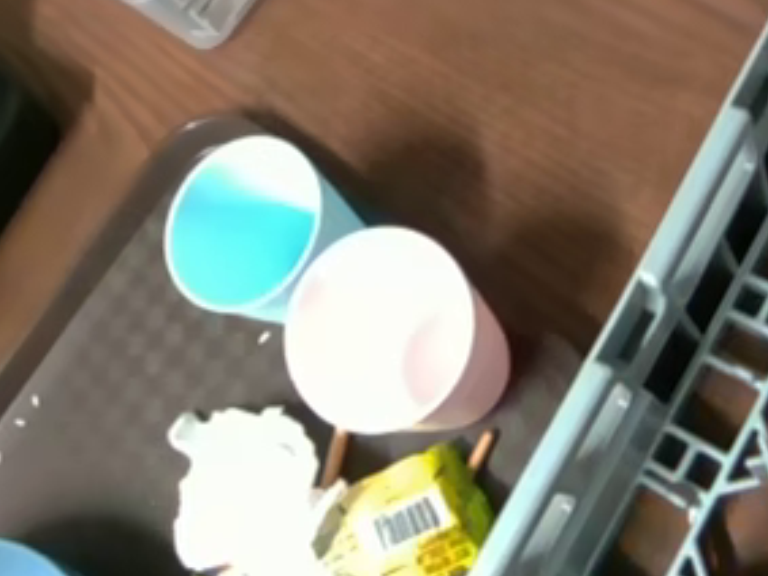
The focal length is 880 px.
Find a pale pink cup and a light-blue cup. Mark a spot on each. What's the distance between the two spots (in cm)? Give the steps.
Pale pink cup: at (397, 349), depth ≈ 36.2 cm
Light-blue cup: at (259, 213), depth ≈ 40.6 cm
Gap across the image ≈ 8.3 cm
Depth gap = 40.6 - 36.2 = 4.4 cm
Straight-line distance = sqrt(gap across the image^2 + depth gap^2) = sqrt(8.3^2 + 4.4^2) = 9.4 cm
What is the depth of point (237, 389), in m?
0.437
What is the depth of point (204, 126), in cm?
50.4
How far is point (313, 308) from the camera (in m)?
0.340
